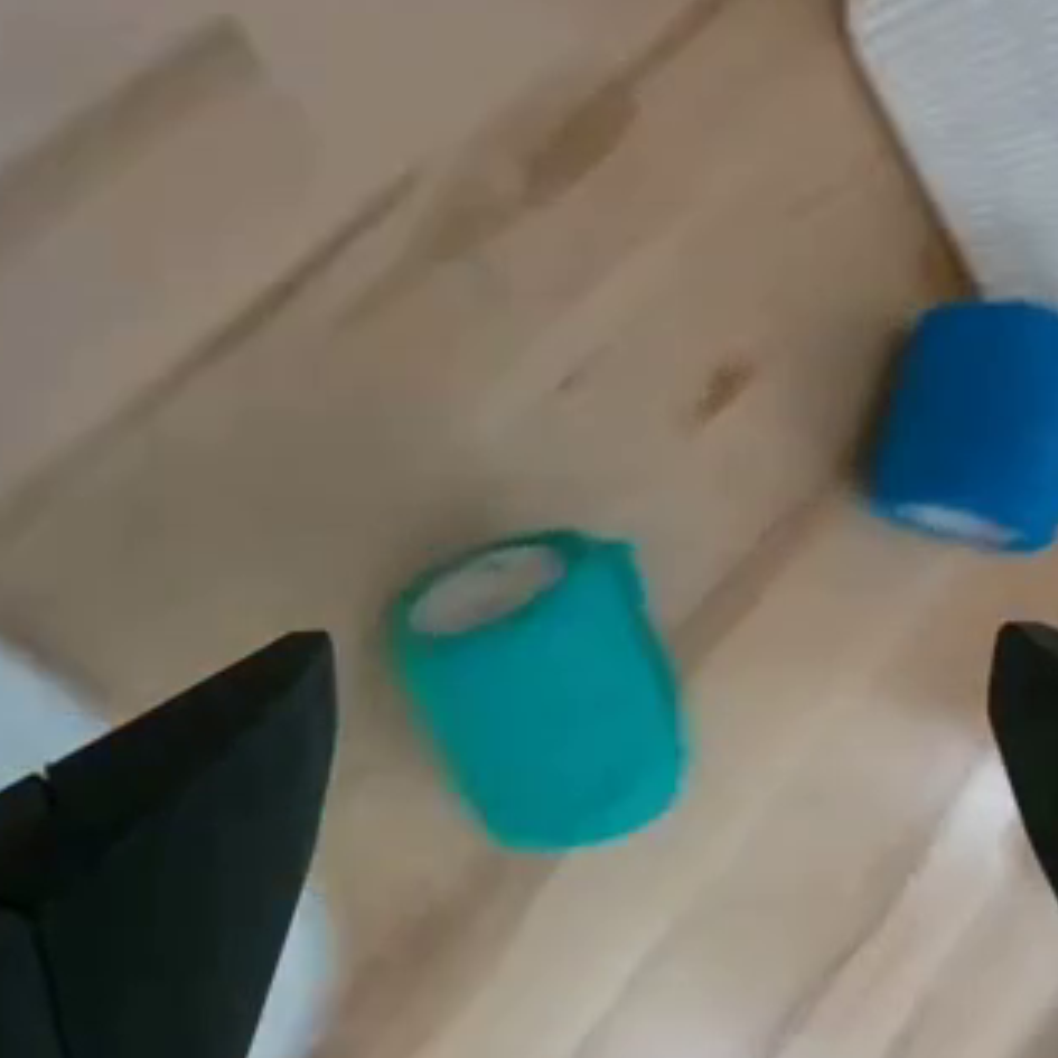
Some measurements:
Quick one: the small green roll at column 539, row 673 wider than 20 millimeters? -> yes
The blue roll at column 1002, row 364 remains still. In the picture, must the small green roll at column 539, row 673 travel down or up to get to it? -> up
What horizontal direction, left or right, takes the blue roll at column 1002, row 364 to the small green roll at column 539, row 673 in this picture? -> left
